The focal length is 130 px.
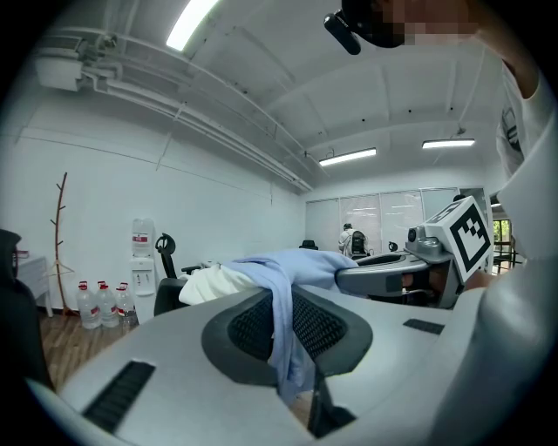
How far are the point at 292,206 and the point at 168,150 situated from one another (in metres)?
3.184

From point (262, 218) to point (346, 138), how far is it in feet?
8.593

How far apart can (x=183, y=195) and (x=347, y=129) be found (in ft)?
11.352

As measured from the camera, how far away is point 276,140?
265.3 centimetres

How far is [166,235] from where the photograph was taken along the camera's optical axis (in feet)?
3.221

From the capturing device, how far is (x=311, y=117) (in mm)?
2319

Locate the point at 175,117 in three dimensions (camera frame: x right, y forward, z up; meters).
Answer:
(-1.351, 1.160, 1.367)

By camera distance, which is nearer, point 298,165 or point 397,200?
point 397,200

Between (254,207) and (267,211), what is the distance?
1.273 feet

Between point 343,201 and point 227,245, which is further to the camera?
point 343,201

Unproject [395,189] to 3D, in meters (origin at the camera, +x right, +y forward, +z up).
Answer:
(2.853, 2.584, 0.808)

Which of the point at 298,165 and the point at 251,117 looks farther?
the point at 298,165

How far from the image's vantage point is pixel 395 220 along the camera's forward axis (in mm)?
2553

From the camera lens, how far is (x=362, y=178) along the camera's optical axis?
310.8cm

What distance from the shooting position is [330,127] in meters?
2.525

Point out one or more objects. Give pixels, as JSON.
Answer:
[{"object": "cloth", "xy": [283, 287]}]

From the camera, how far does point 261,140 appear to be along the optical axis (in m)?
2.747

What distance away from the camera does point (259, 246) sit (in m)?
2.801
